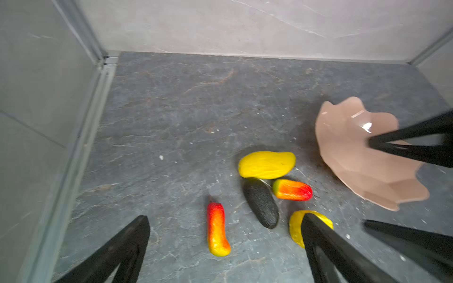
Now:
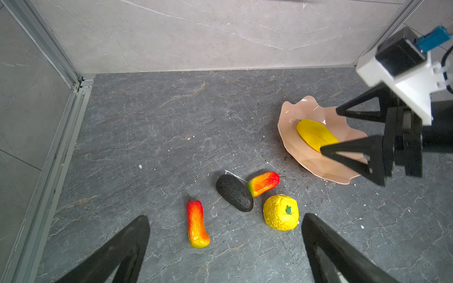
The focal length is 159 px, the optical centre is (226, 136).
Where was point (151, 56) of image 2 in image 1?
[178, 35]
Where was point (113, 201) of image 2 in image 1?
[132, 191]
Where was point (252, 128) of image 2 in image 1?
[283, 127]
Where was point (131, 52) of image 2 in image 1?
[157, 29]
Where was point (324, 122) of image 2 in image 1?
[369, 129]
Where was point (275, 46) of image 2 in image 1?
[318, 33]
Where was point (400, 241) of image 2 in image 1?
out of view
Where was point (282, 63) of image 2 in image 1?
[322, 54]
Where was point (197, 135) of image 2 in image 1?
[222, 129]
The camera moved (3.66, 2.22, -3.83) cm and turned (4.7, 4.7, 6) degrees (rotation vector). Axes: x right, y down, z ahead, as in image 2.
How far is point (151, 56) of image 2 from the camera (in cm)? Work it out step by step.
Match in image 1: (178, 35)
Lens distortion: small, but non-square pixels can throw off triangulation
Estimated depth ~ 51.4 cm
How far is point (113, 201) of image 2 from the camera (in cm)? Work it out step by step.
Match in image 1: (132, 191)
Lens distortion: small
With the camera's turn undone = (132, 191) rotated by (-4.7, -4.7, -6) degrees = (117, 221)
Shift in y = 221 - 201 = 20 px
Pixels from centre = 221 - 136 = 85 px
Depth = (focal length * move down - pixels from centre * move ahead) / shift = (159 * 2.22 - 85 * (-3.83)) / 20 = (352.98 - (-325.55)) / 20 = 678.53 / 20 = 33.9 cm
